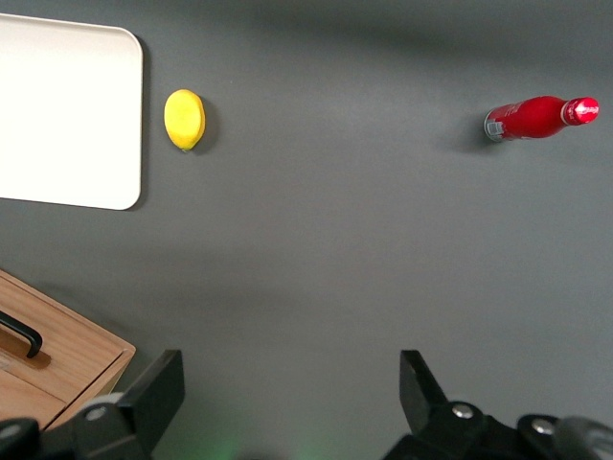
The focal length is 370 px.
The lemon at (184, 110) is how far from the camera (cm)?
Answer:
53.1 cm.
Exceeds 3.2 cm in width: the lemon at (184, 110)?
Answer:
Yes.
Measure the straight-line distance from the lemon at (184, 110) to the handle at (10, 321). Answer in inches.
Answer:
14.6 in.
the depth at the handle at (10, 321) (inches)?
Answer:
19.3 in.
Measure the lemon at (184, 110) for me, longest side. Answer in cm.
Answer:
8.5 cm.
